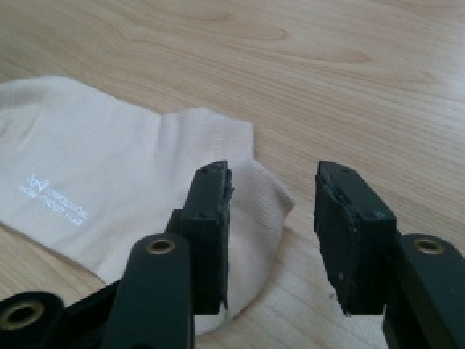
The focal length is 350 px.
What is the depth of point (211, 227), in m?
0.074
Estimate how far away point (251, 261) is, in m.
0.136
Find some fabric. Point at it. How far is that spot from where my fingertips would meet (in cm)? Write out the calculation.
Where the fingertips would meet: pixel (273, 192), depth: about 11.2 cm
Fabric: pixel (66, 160), depth: about 17.2 cm
Forward = object depth - fingertip depth = 17.2 - 11.2 = 6.0 cm
Right of the fingertips: about -9.7 cm
Down from the fingertips: about -1.2 cm
Total distance = sqrt(forward^2 + right^2 + down^2) = sqrt(6.0^2 + (-9.7)^2 + (-1.2)^2) = 11.5 cm
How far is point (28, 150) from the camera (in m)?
0.178
